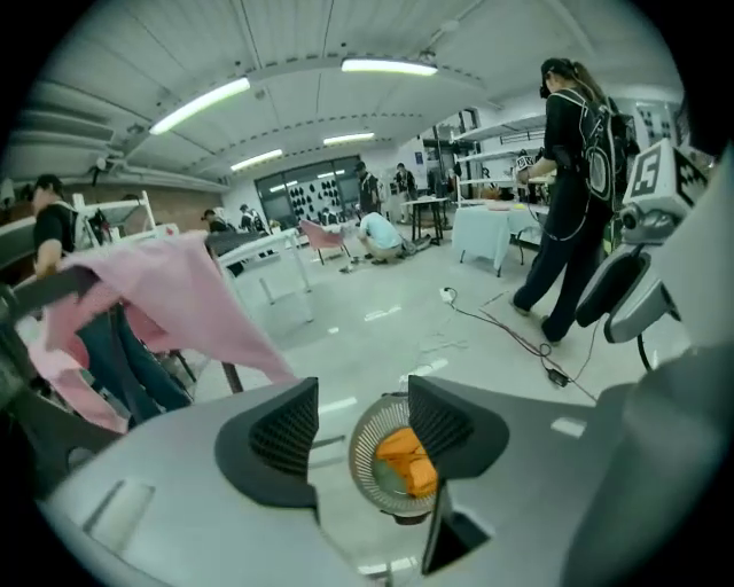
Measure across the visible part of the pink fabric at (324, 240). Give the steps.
Real size ≈ 65.9 cm
Opposite edges: (304, 232), (340, 246)
Size in pixels = √((340 - 304)² + (246 - 232)²) = 39 px
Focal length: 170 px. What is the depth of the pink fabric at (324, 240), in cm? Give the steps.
Distance from the camera = focal length × real size / size in pixels = 170 × 65.9 / 39 = 287.3 cm
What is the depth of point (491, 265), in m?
1.79
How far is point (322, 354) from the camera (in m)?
1.14
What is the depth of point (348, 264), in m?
2.59
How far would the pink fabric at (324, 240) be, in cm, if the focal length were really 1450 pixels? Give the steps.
Distance from the camera = focal length × real size / size in pixels = 1450 × 65.9 / 39 = 2450.1 cm
